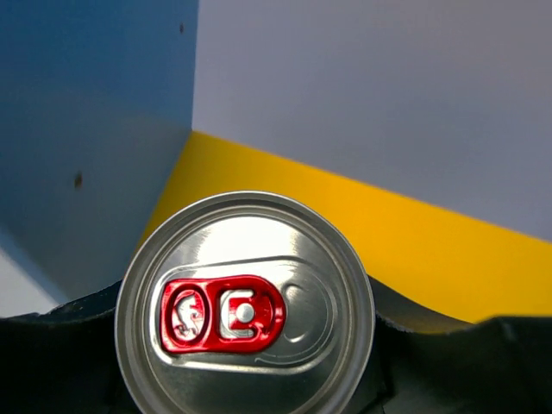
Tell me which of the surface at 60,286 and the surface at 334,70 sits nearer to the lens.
the surface at 60,286

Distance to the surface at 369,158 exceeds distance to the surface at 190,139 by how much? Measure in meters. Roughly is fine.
0.14 m

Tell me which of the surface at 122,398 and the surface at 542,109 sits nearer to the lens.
the surface at 122,398

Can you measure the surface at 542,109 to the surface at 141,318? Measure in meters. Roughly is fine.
0.52 m

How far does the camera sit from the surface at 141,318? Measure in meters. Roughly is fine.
0.07 m

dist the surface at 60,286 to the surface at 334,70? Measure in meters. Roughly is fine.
0.39 m

